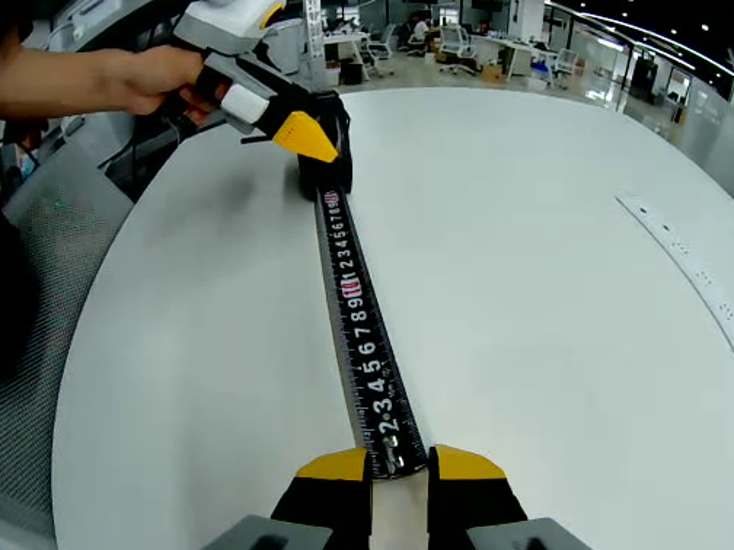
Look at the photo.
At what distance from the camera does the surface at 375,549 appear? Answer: ~9.5 cm.
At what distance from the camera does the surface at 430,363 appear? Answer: ~15.5 cm.
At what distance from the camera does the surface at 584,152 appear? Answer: ~33.4 cm.
